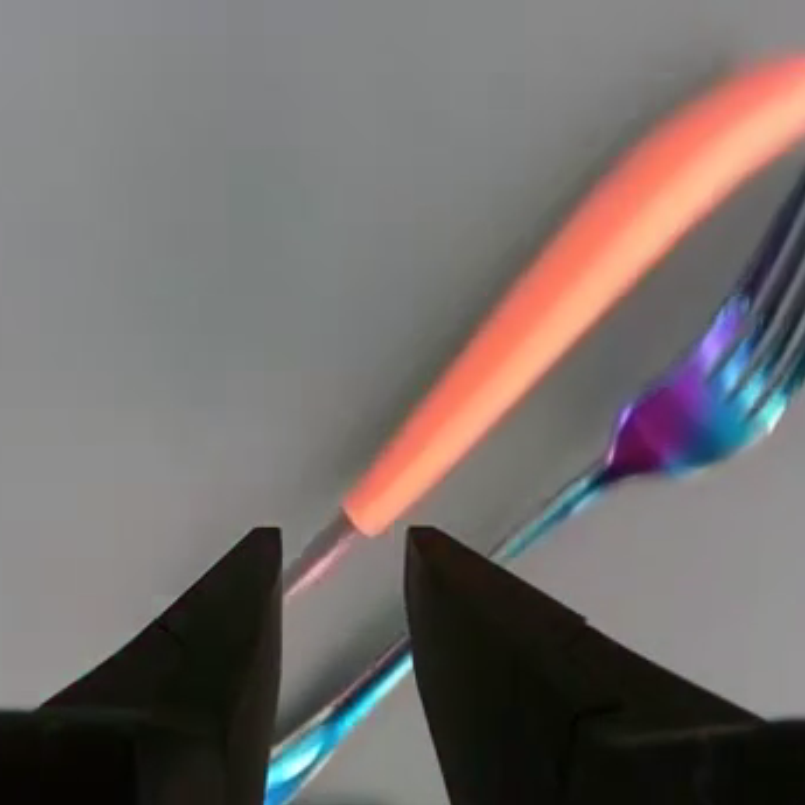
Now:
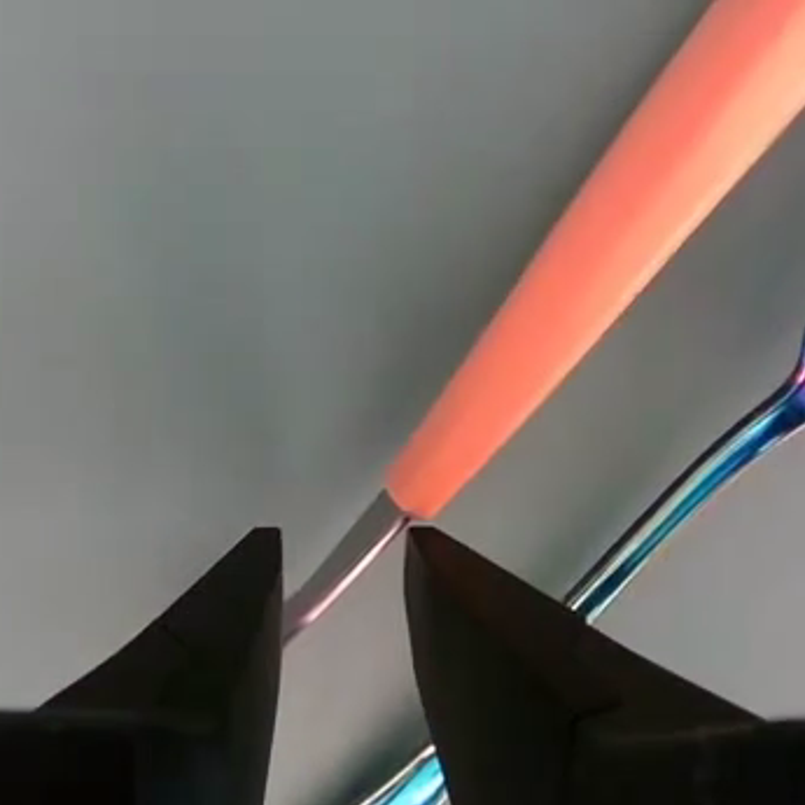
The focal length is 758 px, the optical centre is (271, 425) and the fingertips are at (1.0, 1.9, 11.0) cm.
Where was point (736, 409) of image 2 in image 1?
[557, 481]
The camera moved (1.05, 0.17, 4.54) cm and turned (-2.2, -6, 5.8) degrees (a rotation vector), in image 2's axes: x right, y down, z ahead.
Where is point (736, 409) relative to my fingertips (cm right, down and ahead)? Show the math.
In image 1: (557, 481)
Lens distortion: small
Corrected for the turn = (557, 481) rotated by (2.2, 6, -5.8) degrees = (654, 419)
Shift in x = 654 - 736 = -82 px
Pixels from centre = 654 - 271 = 383 px
Depth = (focal length · move right - pixels from centre · move ahead) / shift = (758 · 1.05 - 383 · 4.54) / (-82) = (795.9 - 1738.82) / (-82) = -942.92 / (-82) = 11.5 cm
Right of the camera = (x - centre x) · depth / focal length = (736 - 271) · 11.5 / 758 = 7.1 cm
Down from the camera = (y - centre y) · depth / focal length = (409 - 425) · 11.5 / 758 = -0.2 cm
Offset = (right, down, depth) - fingertips = (7.1, -0.2, 11.5) - (1.0, 1.9, 11.0) = (6.1, -2.1, 0.5) cm
Would the fingertips close on that exact spot? no
